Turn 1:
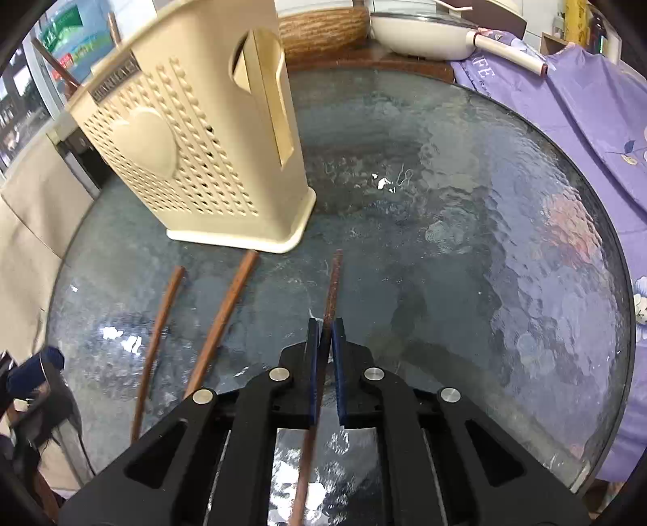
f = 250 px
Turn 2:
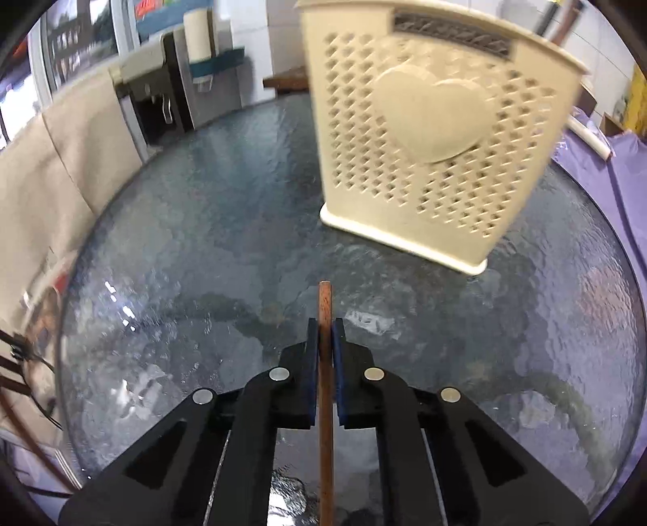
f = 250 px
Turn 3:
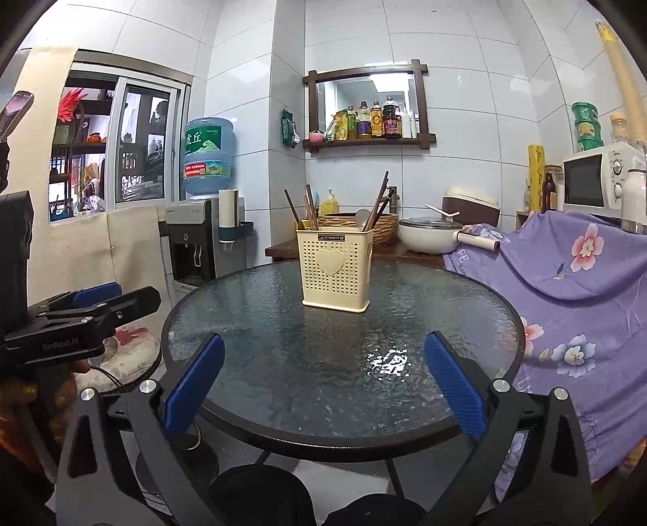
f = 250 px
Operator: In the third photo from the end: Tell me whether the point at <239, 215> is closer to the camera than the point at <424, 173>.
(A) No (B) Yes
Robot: B
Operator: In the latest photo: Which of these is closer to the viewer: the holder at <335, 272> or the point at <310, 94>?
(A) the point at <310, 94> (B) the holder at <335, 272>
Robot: B
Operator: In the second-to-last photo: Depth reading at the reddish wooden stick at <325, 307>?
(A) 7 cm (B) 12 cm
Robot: B
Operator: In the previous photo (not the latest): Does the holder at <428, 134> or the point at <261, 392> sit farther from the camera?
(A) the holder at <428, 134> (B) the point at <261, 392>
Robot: A
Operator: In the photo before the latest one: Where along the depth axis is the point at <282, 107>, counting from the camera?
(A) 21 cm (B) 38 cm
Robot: B
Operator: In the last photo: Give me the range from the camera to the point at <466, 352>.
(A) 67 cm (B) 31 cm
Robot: B
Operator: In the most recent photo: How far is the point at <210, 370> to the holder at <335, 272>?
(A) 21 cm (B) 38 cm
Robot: B
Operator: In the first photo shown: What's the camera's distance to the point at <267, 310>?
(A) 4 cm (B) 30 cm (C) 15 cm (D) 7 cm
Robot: C
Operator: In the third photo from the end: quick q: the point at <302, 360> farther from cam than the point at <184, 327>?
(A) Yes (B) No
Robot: B
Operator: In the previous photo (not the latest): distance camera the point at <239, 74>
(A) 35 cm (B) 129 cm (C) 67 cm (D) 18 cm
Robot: C
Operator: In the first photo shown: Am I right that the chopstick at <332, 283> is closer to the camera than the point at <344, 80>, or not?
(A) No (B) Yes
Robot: B
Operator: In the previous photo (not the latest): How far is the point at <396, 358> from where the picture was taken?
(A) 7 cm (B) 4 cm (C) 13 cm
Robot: C
